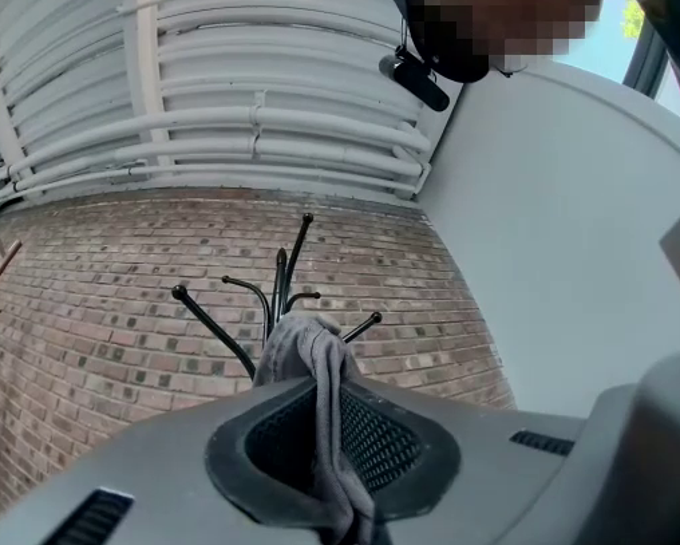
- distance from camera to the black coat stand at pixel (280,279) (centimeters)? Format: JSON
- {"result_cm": 42.8}
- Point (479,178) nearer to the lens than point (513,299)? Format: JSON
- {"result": false}
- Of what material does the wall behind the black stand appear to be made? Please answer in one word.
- Brick
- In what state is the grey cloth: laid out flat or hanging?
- The grey cloth is hanging in loose folds.
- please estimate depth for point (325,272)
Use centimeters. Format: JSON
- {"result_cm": 84.3}
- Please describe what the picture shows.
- The picture shows a grey cloth draped over a dark-rimmed opening in a grey surface, with a black stand with ball-tipped arms, a wall and white pipes beyond it.
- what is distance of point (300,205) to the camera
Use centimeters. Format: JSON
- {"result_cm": 112.3}
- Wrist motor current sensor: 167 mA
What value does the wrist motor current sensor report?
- 167 mA
